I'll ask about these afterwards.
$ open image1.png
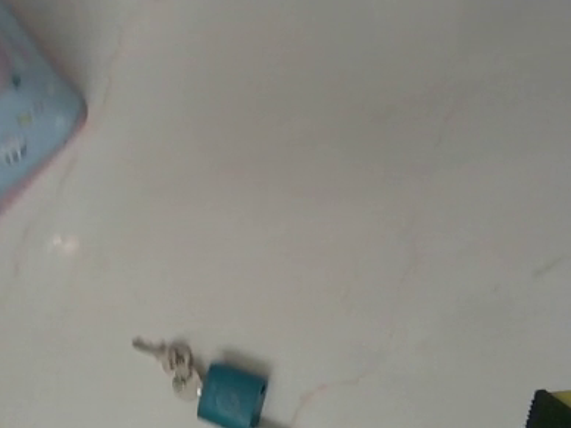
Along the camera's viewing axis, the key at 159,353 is 0.26 m out.
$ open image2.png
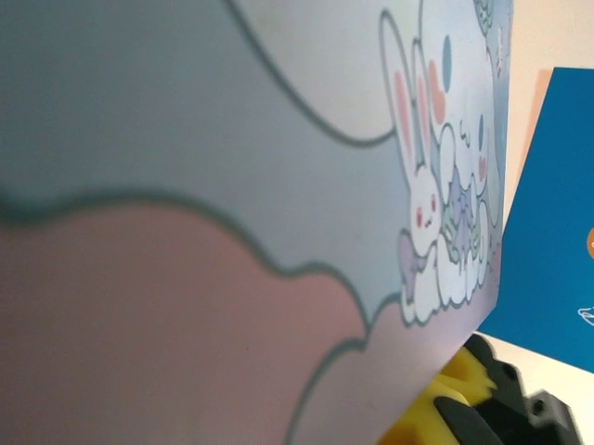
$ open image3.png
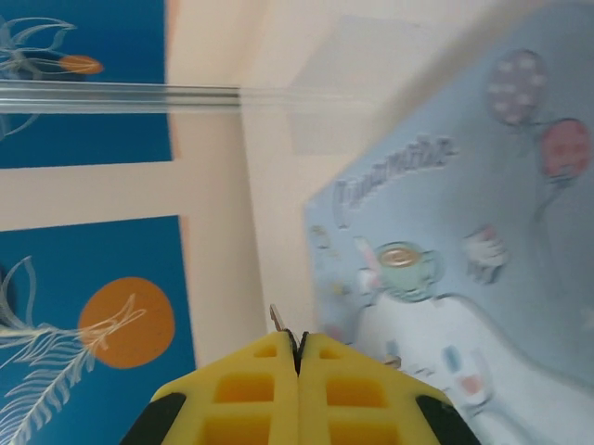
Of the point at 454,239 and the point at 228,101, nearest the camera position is the point at 454,239.
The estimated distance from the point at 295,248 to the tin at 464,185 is 0.29 m.
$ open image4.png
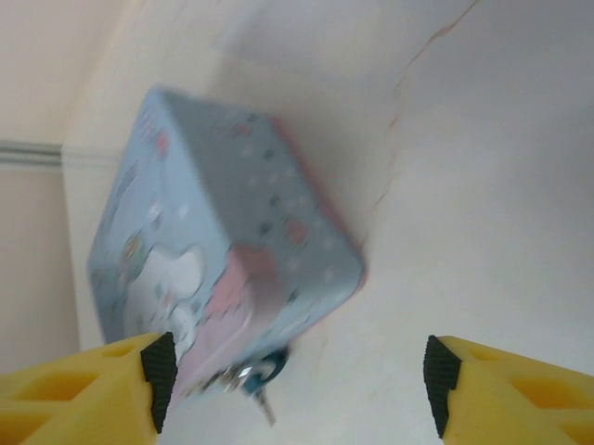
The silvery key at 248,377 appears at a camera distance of 0.20 m.
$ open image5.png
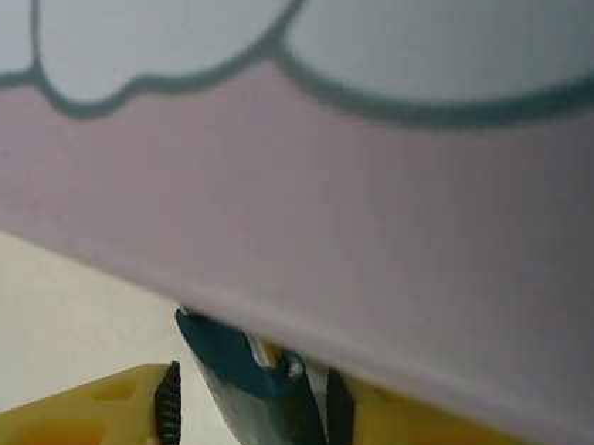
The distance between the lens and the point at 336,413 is 0.09 m.
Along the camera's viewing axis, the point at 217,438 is 0.12 m out.
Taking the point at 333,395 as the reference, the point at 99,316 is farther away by 0.05 m.
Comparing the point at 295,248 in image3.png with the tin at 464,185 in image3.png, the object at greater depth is the point at 295,248 in image3.png.
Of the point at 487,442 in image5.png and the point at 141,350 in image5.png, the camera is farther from the point at 141,350 in image5.png.
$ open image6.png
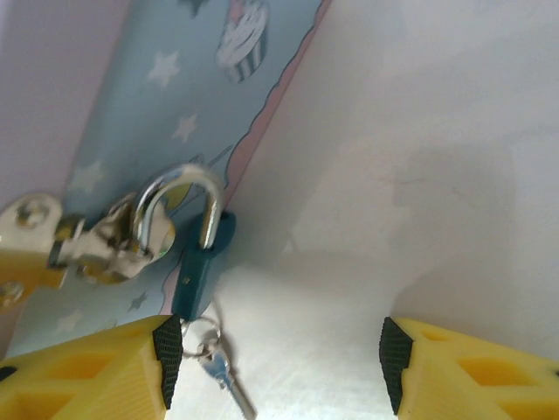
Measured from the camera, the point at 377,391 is 0.10 m away.
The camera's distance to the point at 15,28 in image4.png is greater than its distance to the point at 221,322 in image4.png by 0.27 m.
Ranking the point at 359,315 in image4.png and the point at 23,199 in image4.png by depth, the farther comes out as the point at 23,199 in image4.png.
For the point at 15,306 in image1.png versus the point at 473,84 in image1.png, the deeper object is the point at 15,306 in image1.png.
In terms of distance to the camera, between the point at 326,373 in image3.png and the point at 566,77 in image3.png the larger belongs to the point at 566,77 in image3.png.
